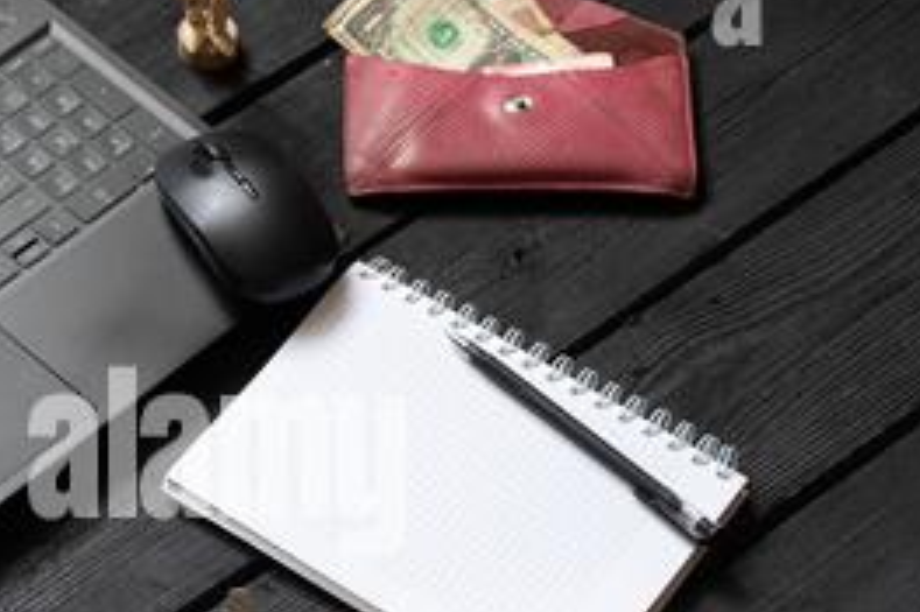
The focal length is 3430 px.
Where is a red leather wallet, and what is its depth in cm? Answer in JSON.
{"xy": [529, 117], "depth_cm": 166.8}
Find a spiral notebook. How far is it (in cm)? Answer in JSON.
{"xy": [460, 491], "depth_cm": 157.3}
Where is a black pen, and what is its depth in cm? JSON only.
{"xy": [589, 442], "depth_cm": 157.9}
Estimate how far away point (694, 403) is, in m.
1.611
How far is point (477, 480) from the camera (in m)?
1.576
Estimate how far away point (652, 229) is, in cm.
166.0
